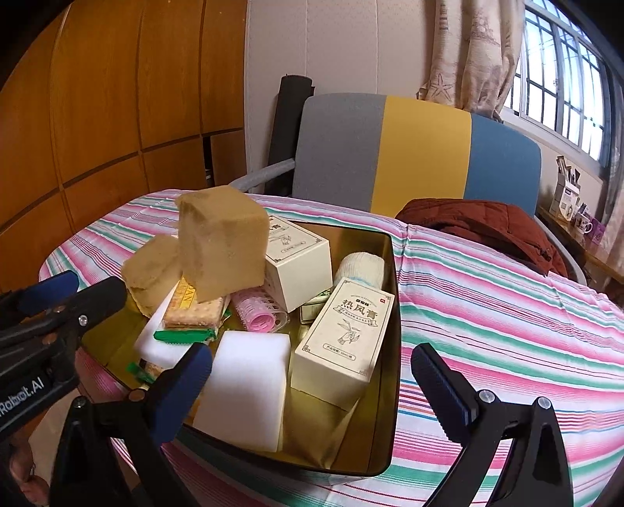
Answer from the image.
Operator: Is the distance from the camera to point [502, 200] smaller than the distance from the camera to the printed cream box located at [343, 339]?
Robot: no
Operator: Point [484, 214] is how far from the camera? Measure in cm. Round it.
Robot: 44 centimetres
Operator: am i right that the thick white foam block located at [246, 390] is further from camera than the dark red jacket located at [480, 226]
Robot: no
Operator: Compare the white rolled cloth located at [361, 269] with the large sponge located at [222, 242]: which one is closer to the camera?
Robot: the large sponge
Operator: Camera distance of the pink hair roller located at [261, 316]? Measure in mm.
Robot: 216 millimetres
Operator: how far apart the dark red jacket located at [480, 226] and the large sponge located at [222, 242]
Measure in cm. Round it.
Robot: 50 centimetres
